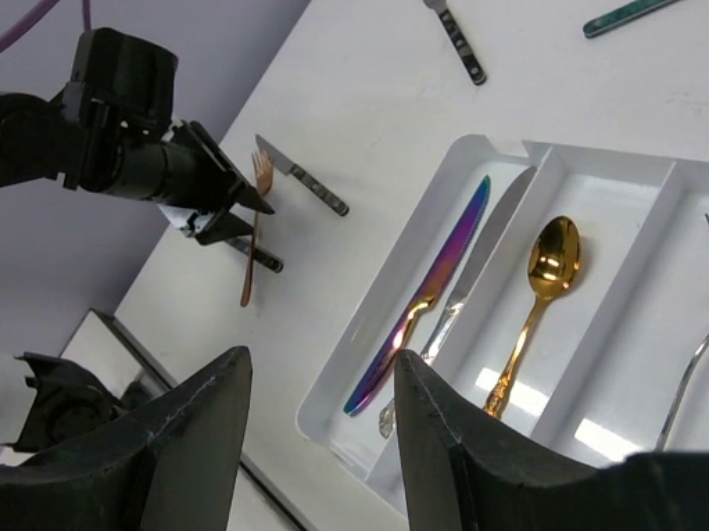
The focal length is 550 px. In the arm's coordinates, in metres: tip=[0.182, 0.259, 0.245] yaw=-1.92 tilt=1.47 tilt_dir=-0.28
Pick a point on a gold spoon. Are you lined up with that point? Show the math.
Gold spoon: at (555, 254)
Where the gripper would land if lowered vertically: (584, 504)
Gap right in the image ≈ 0.024 m (as if seen from straight overhead; perspective puts the point's pixel left of the landing spot)
Gap up in the image ≈ 0.147 m
Image right, in the arm's axes = (cos(yaw), sin(yaw)) = (cos(-1.92), sin(-1.92)) = (-0.342, -0.940)
Image up, in the arm's axes = (-sin(yaw), cos(yaw)) = (0.940, -0.342)
Move = gap right · image right + gap up · image up = 0.024 · (-0.342, -0.940) + 0.147 · (0.940, -0.342) = (0.130, -0.073) m
Target = tip + move = (0.182, 0.259) + (0.130, -0.073) = (0.312, 0.186) m
Length of the move = √(0.130² + (-0.073)²) = 0.149 m
Lined up (within 0.02 m)? 0.149 ≥ 0.02, so no
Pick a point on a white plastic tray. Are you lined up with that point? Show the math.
White plastic tray: at (611, 348)
Where the gripper would land if lowered vertically: (584, 504)
Gap right in the image ≈ 0.037 m
Gap up in the image ≈ 0.084 m
Image right, in the arm's axes = (cos(yaw), sin(yaw)) = (cos(-1.92), sin(-1.92)) = (-0.342, -0.940)
Image up, in the arm's axes = (-sin(yaw), cos(yaw)) = (0.940, -0.342)
Move = gap right · image right + gap up · image up = 0.037 · (-0.342, -0.940) + 0.084 · (0.940, -0.342) = (0.066, -0.064) m
Target = tip + move = (0.182, 0.259) + (0.066, -0.064) = (0.248, 0.195) m
Length of the move = √(0.066² + (-0.064)²) = 0.092 m
Lined up (within 0.02 m)? 0.092 ≥ 0.02, so no
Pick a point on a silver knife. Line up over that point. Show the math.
Silver knife: at (497, 221)
Where the gripper would land if lowered vertically: (584, 504)
Gap right in the image ≈ -0.013 m
Gap up in the image ≈ 0.205 m
Image right, in the arm's axes = (cos(yaw), sin(yaw)) = (cos(-1.92), sin(-1.92)) = (-0.342, -0.940)
Image up, in the arm's axes = (-sin(yaw), cos(yaw)) = (0.940, -0.342)
Move = gap right · image right + gap up · image up = -0.013 · (-0.342, -0.940) + 0.205 · (0.940, -0.342) = (0.197, -0.058) m
Target = tip + move = (0.182, 0.259) + (0.197, -0.058) = (0.379, 0.201) m
Length of the move = √(0.197² + (-0.058)²) = 0.205 m
Lined up before moving (within 0.02 m)? 0.205 ≥ 0.02, so no
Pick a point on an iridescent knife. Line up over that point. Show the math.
Iridescent knife: at (441, 272)
Where the gripper would land if lowered vertically: (584, 504)
Gap right in the image ≈ -0.062 m
Gap up in the image ≈ 0.177 m
Image right, in the arm's axes = (cos(yaw), sin(yaw)) = (cos(-1.92), sin(-1.92)) = (-0.342, -0.940)
Image up, in the arm's axes = (-sin(yaw), cos(yaw)) = (0.940, -0.342)
Move = gap right · image right + gap up · image up = -0.062 · (-0.342, -0.940) + 0.177 · (0.940, -0.342) = (0.188, -0.002) m
Target = tip + move = (0.182, 0.259) + (0.188, -0.002) = (0.370, 0.257) m
Length of the move = √(0.188² + (-0.002)²) = 0.188 m
Lined up before moving (within 0.02 m)? 0.188 ≥ 0.02, so no
